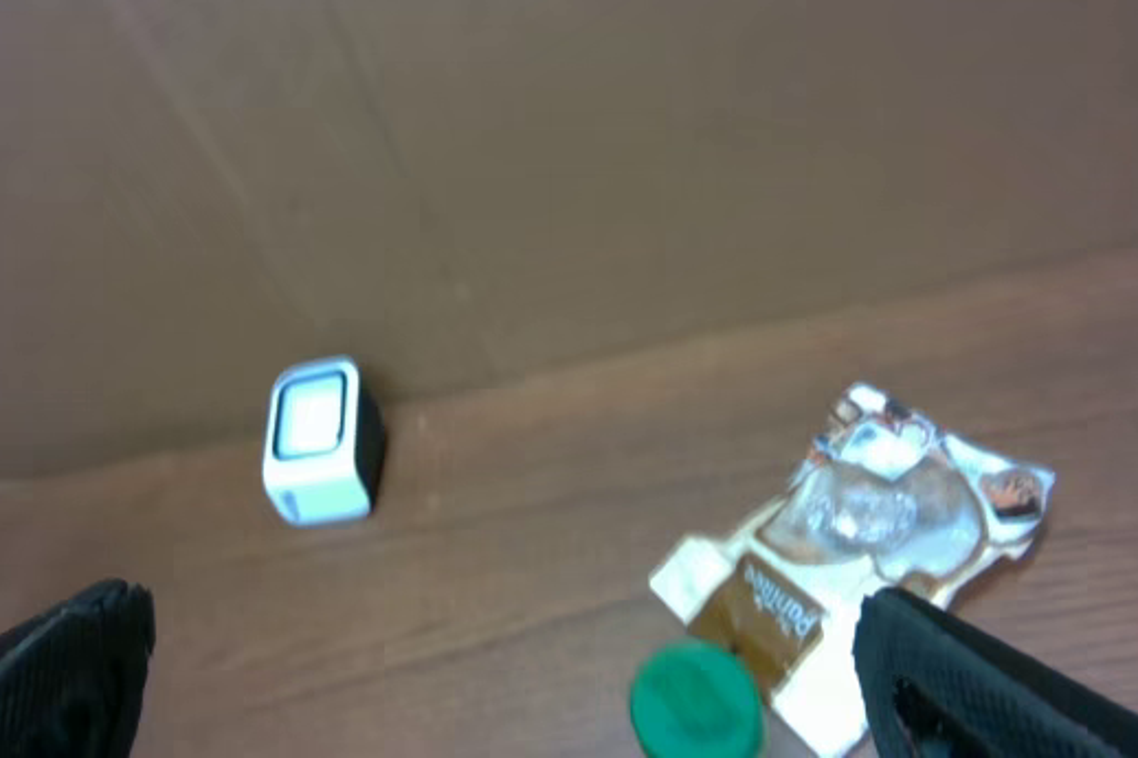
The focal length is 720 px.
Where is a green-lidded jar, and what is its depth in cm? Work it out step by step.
Position in the image: (697, 710)
Opposite edges: (631, 698), (759, 698)
Span in pixels = 759 - 631 = 128 px
Real span: about 6.3 cm
Depth = focal length * real span / span in pixels = 720 * 6.3 / 128 = 35.4 cm
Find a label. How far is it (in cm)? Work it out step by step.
Position in the image: (761, 618)
Opposite edges: (719, 588), (801, 657)
Span in pixels = sqrt((801 - 719)^2 + (657 - 588)^2) = 107 px
Real span: about 6.3 cm
Depth = focal length * real span / span in pixels = 720 * 6.3 / 107 = 42.4 cm
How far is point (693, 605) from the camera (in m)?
0.47
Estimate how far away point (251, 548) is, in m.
0.65
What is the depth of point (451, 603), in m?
0.55
